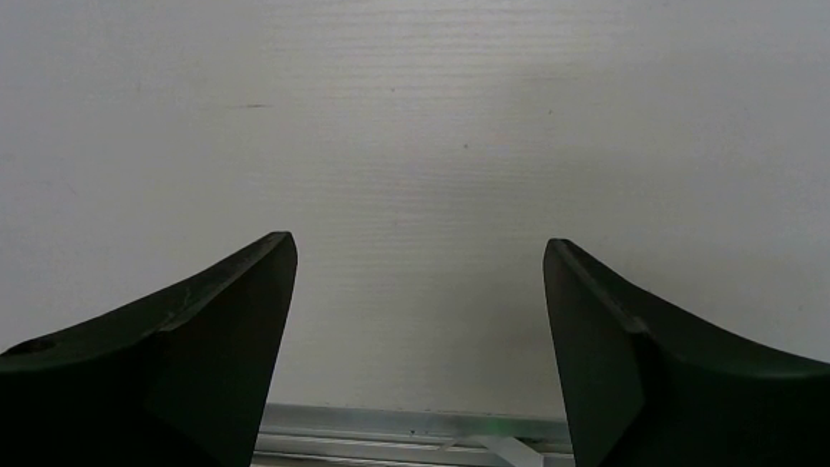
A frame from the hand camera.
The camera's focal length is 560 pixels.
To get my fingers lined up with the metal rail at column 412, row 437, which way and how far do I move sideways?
Left by 1 cm
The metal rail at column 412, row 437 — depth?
30 cm
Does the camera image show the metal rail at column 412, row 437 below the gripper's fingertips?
Yes
